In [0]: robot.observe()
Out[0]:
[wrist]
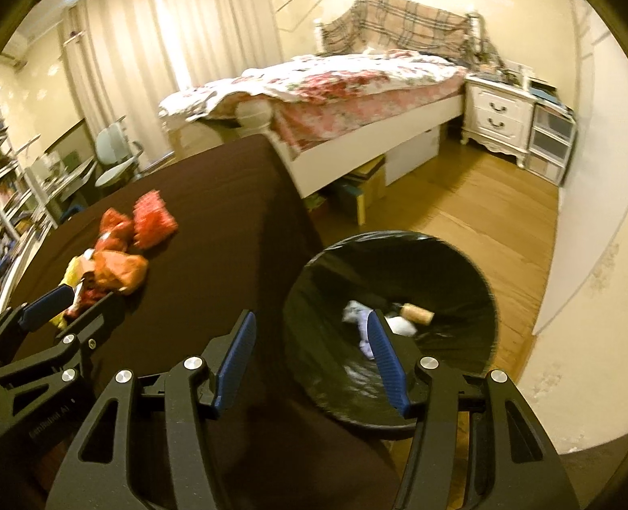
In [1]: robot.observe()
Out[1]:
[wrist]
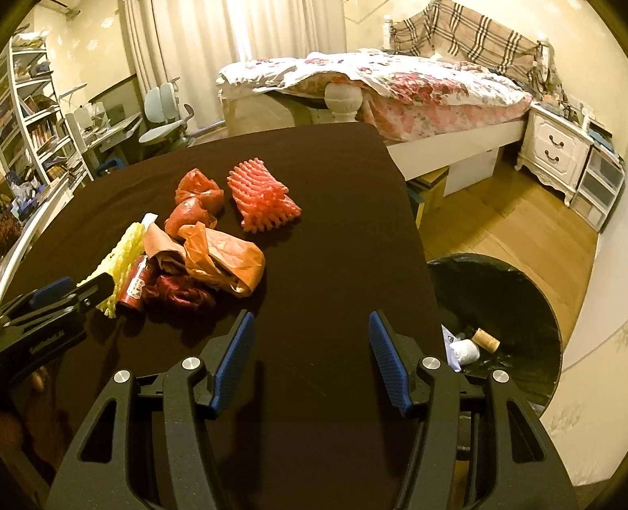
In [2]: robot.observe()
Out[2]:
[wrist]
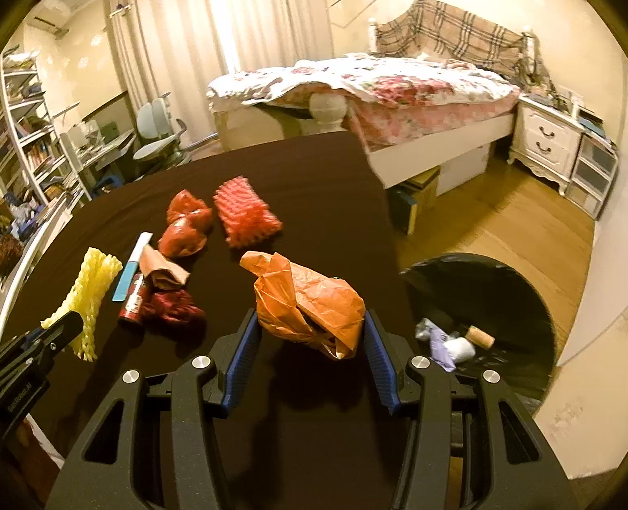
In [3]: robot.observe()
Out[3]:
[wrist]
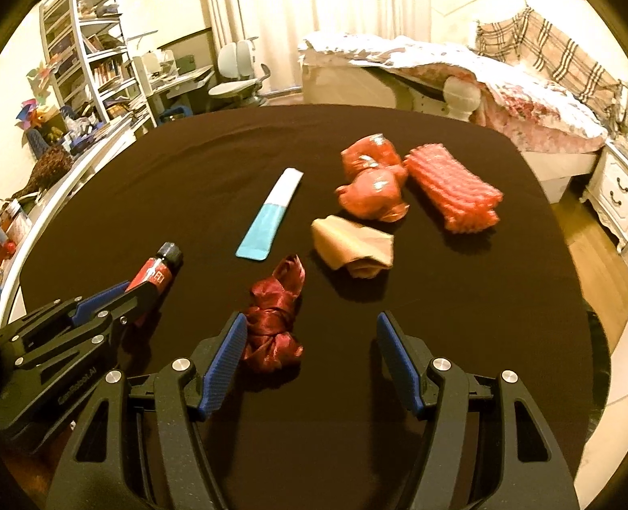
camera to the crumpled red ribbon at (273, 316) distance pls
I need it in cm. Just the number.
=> 11.8
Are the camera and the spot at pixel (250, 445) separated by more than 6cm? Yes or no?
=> Yes.
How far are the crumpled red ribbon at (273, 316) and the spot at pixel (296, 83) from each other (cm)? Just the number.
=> 290.2
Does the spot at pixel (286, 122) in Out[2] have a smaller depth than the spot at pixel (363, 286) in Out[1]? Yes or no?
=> No.
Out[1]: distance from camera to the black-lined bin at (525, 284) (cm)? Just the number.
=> 26.2
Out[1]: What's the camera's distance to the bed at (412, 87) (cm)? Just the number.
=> 56.3
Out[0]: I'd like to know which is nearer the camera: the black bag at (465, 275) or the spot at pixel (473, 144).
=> black bag at (465, 275)
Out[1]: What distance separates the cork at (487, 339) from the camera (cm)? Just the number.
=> 30.6
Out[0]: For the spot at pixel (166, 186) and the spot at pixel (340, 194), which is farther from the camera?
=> spot at pixel (340, 194)
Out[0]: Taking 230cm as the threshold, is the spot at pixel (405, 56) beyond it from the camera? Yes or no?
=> No.
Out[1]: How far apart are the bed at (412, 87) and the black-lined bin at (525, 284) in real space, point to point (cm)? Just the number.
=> 61.5
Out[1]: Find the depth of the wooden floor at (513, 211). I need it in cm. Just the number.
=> 102.7
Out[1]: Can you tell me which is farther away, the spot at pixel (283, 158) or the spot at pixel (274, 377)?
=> spot at pixel (283, 158)
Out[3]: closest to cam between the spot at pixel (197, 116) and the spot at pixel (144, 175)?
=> spot at pixel (144, 175)
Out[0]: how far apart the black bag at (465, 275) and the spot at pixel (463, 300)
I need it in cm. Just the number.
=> 3.5
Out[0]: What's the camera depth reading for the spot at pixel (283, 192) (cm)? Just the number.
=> 30.9
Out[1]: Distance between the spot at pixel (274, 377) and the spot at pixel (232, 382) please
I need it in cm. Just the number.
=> 4.7
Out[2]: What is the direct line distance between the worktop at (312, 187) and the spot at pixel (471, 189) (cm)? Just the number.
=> 131.1
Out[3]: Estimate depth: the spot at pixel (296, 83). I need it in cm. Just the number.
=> 227.4
